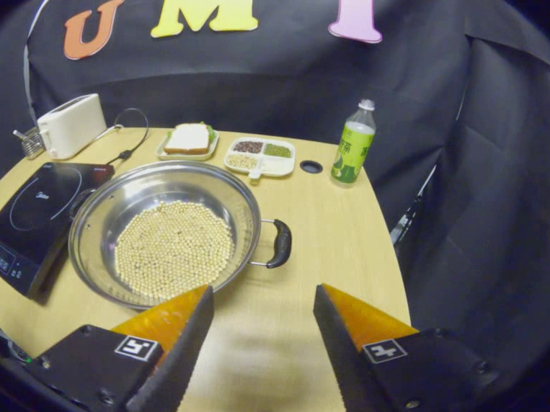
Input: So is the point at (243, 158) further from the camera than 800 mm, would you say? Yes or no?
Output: No.
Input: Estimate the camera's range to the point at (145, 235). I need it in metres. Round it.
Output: 0.33
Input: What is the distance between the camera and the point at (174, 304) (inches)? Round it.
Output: 4
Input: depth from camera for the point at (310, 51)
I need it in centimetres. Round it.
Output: 55
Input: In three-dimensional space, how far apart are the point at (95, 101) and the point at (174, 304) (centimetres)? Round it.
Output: 80
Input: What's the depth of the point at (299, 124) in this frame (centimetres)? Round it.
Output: 74
